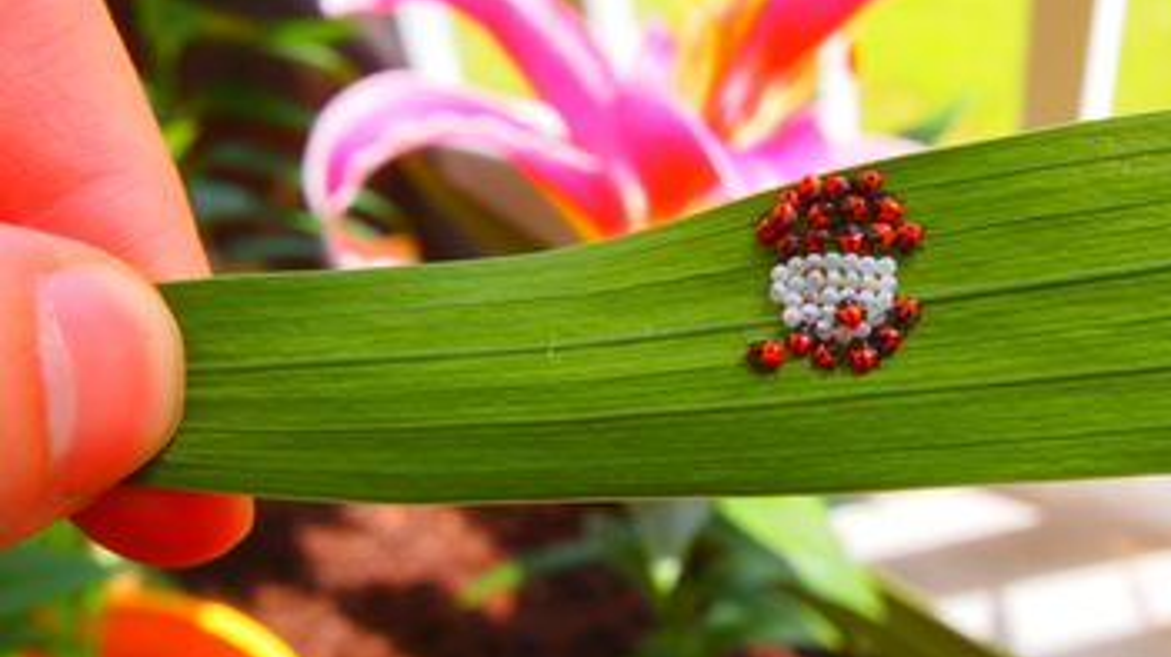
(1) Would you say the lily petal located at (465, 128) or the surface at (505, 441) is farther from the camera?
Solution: Probably the lily petal located at (465, 128).
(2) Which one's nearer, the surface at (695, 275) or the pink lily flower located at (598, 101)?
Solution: The surface at (695, 275) is closest.
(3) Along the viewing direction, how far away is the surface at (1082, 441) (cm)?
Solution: Depth: 35.9 cm.
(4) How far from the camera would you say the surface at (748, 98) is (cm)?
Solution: Somewhere near 51.7 cm.
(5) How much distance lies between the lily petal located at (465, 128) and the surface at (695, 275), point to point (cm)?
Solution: They're about 12.7 cm apart.
